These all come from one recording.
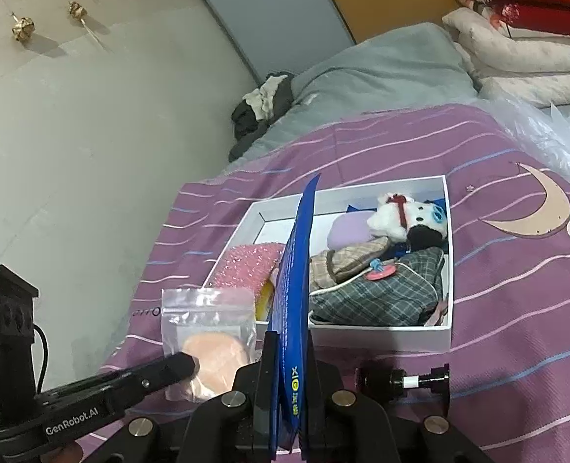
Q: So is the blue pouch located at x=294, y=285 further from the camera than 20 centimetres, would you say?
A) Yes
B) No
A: B
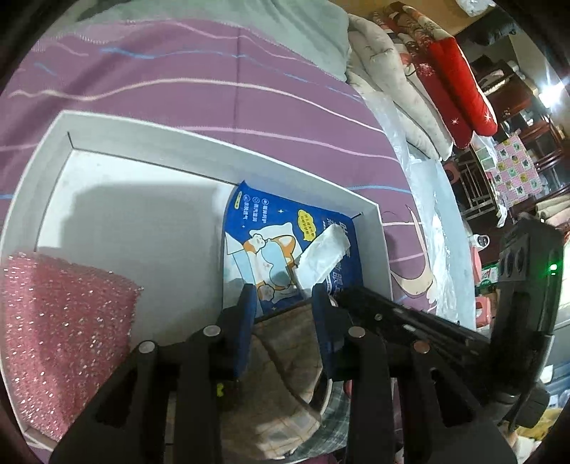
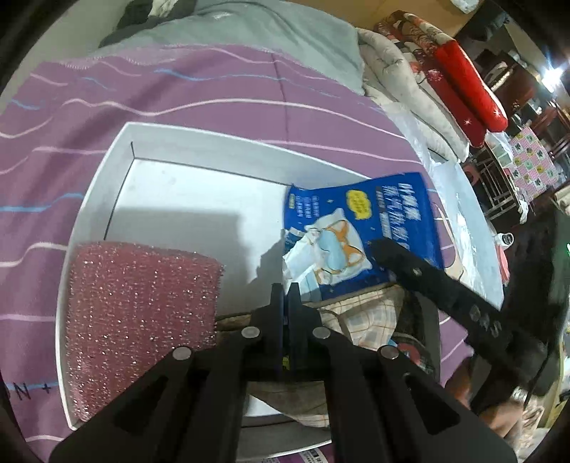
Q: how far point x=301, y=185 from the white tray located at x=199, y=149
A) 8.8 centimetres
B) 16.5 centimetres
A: A
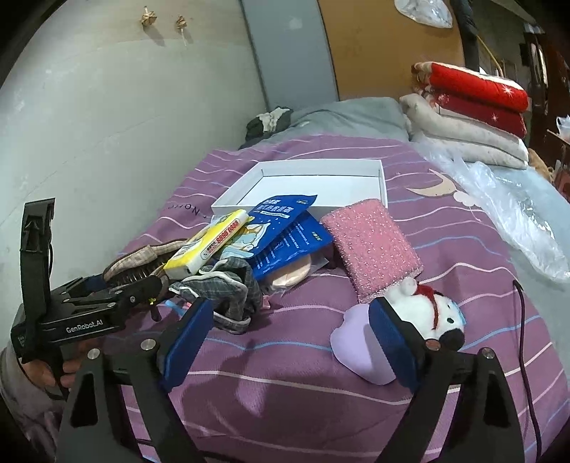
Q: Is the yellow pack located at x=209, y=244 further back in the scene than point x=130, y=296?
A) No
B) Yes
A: B
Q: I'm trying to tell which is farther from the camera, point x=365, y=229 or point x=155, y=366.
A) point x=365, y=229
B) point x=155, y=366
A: A
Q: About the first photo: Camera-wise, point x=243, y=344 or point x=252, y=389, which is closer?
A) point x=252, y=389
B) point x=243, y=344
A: A
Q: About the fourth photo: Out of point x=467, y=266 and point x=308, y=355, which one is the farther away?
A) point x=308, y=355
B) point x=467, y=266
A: B
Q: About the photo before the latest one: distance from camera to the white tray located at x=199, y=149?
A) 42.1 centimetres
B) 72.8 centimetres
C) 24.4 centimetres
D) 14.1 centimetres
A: D
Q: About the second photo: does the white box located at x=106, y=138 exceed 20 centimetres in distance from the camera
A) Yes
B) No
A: B
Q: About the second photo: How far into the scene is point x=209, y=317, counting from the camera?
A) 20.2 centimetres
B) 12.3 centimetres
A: B
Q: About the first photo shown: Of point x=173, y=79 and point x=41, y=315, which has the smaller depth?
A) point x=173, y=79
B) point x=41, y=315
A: B
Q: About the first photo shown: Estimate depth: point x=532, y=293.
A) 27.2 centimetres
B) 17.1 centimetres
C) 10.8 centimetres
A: B
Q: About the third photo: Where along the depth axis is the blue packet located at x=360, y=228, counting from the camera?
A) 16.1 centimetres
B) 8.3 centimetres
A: A
